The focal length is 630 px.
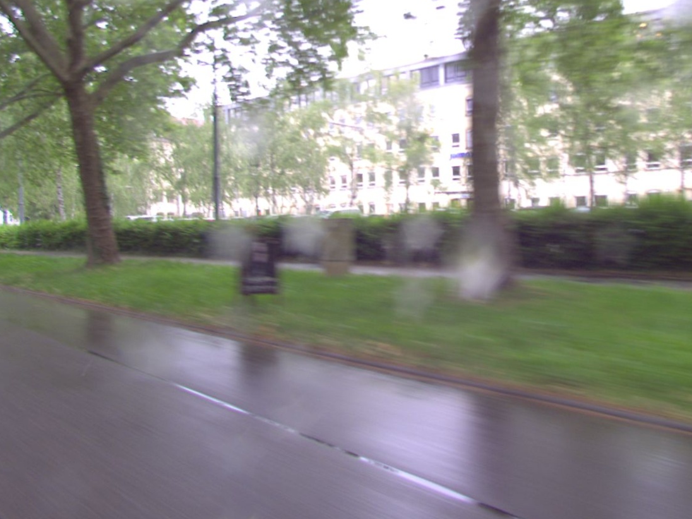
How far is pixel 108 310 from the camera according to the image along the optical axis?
1306cm

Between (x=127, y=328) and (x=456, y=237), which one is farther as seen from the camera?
(x=456, y=237)

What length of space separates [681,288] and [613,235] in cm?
273

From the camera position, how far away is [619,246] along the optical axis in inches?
532

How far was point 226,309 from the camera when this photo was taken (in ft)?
37.7

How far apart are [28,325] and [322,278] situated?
6390 mm

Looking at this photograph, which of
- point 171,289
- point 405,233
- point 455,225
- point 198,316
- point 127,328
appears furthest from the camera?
point 405,233

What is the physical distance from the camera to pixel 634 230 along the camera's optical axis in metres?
13.0

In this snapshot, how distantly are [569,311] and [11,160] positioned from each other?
4337 centimetres

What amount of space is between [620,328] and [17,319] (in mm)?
10601

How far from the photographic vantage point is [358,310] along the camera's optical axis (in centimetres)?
1008

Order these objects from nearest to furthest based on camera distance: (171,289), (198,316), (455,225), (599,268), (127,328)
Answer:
(198,316), (127,328), (599,268), (171,289), (455,225)

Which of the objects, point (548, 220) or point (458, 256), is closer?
point (548, 220)

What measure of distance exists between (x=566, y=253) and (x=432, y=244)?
4.38m

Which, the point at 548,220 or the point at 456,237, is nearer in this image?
the point at 548,220

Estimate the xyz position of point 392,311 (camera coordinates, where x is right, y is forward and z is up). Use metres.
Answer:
(0.74, 9.79, -0.78)

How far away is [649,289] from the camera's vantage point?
1092cm

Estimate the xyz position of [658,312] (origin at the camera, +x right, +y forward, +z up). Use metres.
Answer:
(4.10, 7.92, -0.69)

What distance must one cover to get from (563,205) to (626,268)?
8.01 ft

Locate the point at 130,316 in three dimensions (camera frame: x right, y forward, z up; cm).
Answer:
(-386, 1204, -97)

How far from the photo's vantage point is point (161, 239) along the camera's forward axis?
94.1 ft

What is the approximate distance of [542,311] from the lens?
29.3ft

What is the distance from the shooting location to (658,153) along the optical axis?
39225 mm
